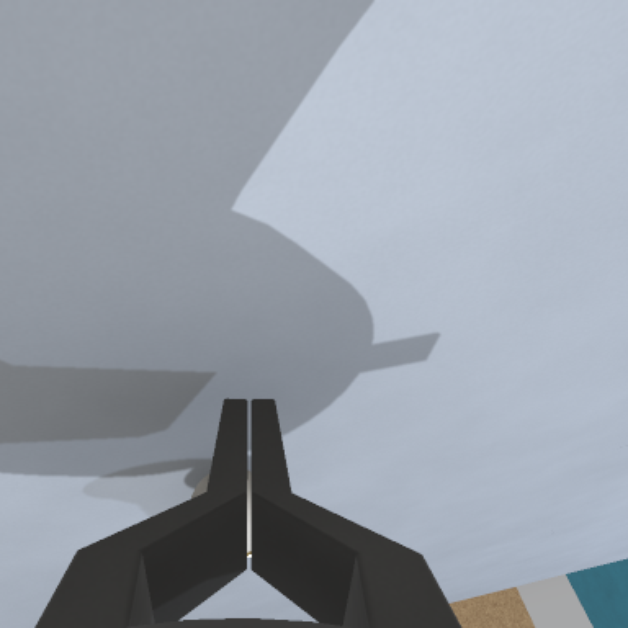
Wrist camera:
Does the hand's line of travel pass the point at [71, 543] at a distance of 30 mm or less? Answer yes or no.
=> No
Do I correct left or right to get aligned with the point at [574, 188]?
=> Right
Would a move to the left bring the gripper in line with the point at [560, 537]? Answer yes or no.
=> No
